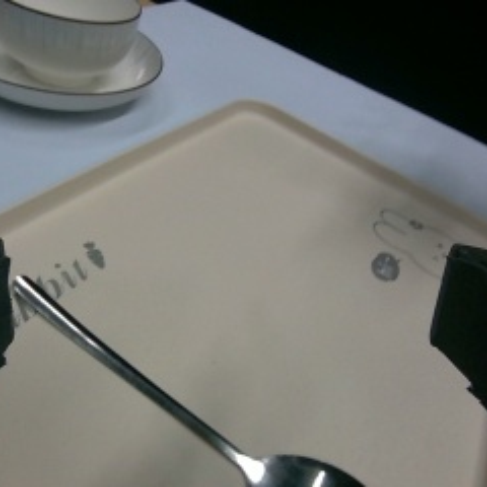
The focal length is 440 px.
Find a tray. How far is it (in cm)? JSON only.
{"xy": [238, 250], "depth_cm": 27.3}
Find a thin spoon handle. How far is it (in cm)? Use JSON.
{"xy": [29, 291], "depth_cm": 21.5}
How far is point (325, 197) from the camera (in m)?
0.339
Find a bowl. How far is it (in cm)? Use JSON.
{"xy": [67, 37], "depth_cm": 29.9}
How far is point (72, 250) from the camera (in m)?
0.240
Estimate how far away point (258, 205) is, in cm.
31.2
